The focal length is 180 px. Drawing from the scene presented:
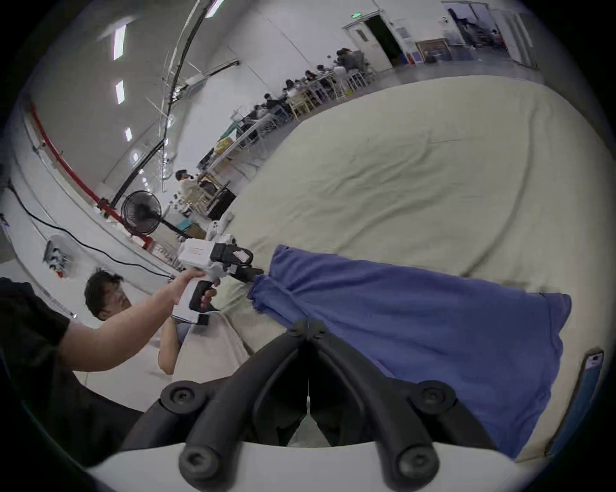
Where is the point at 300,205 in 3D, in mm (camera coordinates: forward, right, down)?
(529, -21, -121)

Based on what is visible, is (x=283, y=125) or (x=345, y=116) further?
(x=283, y=125)

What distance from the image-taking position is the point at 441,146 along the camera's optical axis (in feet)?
1.061

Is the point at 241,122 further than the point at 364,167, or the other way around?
the point at 241,122

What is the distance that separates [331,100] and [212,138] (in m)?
7.113

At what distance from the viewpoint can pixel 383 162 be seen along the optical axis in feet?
1.368

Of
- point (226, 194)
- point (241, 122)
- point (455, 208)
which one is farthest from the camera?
point (241, 122)

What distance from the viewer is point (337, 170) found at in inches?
20.71

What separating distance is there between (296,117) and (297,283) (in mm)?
5906

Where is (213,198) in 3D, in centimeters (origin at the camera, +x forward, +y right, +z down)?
(201.5, -116.2, -59.7)

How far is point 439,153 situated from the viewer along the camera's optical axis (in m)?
0.318

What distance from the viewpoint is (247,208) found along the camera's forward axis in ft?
2.647

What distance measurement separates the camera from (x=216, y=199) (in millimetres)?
1851

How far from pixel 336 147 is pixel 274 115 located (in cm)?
588.7

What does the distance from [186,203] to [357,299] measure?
410.8 cm

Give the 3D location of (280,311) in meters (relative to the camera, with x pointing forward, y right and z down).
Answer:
(0.333, -0.053, 0.125)

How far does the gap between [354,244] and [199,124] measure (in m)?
10.735

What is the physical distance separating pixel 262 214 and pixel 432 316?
0.608 m

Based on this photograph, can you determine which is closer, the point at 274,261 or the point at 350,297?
the point at 350,297

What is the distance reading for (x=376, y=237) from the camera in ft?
1.036

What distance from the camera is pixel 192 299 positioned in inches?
13.38

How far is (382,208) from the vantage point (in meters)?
0.342

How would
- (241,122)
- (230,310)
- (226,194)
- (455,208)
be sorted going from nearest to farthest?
(455,208), (230,310), (226,194), (241,122)
